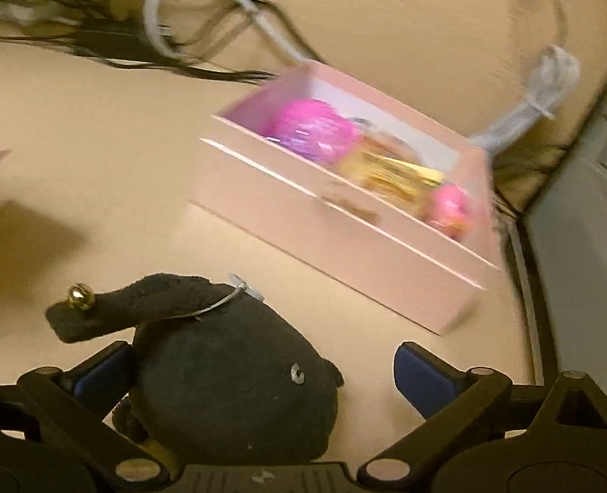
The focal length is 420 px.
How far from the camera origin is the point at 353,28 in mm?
403

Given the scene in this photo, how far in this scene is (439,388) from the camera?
0.355 feet

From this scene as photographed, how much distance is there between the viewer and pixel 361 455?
194 millimetres

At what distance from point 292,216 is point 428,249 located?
0.082 metres

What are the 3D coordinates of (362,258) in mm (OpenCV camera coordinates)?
(36, 7, 258)

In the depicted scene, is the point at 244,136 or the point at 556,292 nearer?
the point at 244,136

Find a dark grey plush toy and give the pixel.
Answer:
(234,380)

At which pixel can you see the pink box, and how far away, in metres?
(337, 226), 0.253 metres

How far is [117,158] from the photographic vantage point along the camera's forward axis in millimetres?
290

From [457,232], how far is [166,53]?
32.7 centimetres

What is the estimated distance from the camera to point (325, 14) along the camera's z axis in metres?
0.402

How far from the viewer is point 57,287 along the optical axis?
0.199 metres

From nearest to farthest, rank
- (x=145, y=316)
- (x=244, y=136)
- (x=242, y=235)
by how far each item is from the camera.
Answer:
1. (x=145, y=316)
2. (x=244, y=136)
3. (x=242, y=235)

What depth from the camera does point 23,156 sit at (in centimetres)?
25.8

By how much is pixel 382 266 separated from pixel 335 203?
0.048 meters

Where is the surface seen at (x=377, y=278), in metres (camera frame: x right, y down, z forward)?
(0.045, 0.019, 0.263)

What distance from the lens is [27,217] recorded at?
0.222m

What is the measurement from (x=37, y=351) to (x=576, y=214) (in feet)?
1.220
